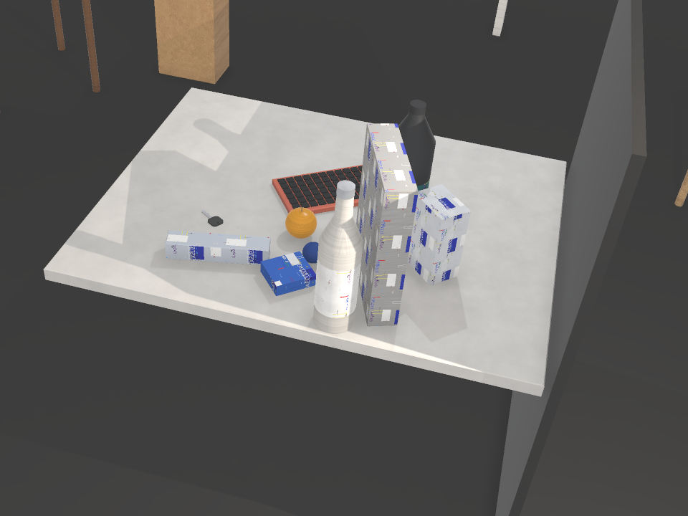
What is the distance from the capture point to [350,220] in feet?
4.757

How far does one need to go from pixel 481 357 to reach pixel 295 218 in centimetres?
46.5

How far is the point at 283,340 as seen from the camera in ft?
7.958

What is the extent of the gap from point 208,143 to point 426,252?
2.092 ft

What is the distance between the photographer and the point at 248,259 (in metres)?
1.700

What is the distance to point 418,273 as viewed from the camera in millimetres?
1724

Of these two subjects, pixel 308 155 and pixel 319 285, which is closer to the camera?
pixel 319 285

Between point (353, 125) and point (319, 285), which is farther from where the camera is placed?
point (353, 125)

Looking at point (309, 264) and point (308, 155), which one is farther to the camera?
point (308, 155)

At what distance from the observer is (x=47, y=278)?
5.480 feet

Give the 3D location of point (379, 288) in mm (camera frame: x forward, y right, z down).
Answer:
(1543, 63, 54)

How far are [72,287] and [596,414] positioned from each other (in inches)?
59.14

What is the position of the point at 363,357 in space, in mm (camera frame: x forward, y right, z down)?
(2397, 54, 274)

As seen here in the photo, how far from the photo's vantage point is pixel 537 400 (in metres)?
1.696

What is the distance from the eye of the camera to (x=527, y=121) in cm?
344.1

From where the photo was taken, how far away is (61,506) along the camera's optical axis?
1974 mm

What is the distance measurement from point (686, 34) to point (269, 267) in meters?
3.269
